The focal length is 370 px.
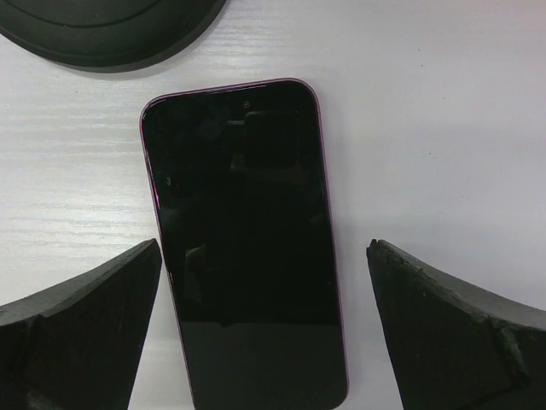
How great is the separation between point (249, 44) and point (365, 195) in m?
0.079

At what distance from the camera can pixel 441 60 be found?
6.08 inches

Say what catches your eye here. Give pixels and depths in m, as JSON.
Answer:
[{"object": "dark phone", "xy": [246, 240], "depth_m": 0.154}]

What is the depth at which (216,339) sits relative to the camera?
16.0 cm

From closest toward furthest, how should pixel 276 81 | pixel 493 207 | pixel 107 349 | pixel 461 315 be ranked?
pixel 461 315 → pixel 107 349 → pixel 276 81 → pixel 493 207

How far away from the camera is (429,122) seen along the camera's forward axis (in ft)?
0.518

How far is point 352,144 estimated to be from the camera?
15.8cm

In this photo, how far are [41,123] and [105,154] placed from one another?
29mm

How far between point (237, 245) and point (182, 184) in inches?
1.33

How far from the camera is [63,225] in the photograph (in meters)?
0.156

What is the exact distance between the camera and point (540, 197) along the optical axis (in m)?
0.165

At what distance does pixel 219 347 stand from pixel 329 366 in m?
0.050

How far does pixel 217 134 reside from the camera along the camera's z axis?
14.6cm

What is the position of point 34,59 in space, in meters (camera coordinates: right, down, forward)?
(-0.096, -0.059, 0.147)

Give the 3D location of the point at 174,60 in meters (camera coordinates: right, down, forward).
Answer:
(-0.040, -0.059, 0.149)

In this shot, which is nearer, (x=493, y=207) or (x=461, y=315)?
(x=461, y=315)

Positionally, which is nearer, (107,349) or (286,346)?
(107,349)

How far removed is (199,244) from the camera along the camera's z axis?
153 millimetres
